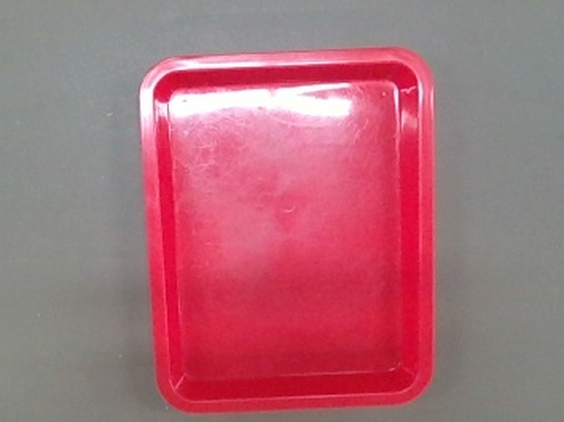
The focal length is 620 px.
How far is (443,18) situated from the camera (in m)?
0.60

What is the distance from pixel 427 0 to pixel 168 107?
10.27 inches

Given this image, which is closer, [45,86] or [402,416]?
[45,86]

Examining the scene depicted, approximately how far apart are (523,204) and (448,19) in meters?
0.19

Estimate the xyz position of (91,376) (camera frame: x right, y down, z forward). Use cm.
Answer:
(-19.1, 16.6, 59.7)

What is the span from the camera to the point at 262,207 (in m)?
0.60

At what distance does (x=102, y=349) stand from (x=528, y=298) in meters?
0.42

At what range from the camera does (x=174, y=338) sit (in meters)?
0.58

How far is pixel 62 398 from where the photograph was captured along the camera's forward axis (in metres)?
0.60

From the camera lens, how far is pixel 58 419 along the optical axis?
0.60 metres

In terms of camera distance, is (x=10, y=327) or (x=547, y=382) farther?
(x=547, y=382)

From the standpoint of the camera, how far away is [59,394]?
23.46 inches

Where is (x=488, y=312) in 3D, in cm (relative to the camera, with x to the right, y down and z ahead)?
(20.3, 10.2, 62.4)

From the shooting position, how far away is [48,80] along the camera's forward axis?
57.1 cm

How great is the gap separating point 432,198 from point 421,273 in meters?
0.07

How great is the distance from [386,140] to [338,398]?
25.1 centimetres

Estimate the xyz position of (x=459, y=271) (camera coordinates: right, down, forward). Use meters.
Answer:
(0.173, 0.060, 0.618)

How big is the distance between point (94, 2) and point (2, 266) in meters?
0.27

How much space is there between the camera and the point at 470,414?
24.86 inches

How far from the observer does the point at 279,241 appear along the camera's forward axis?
60.1 cm
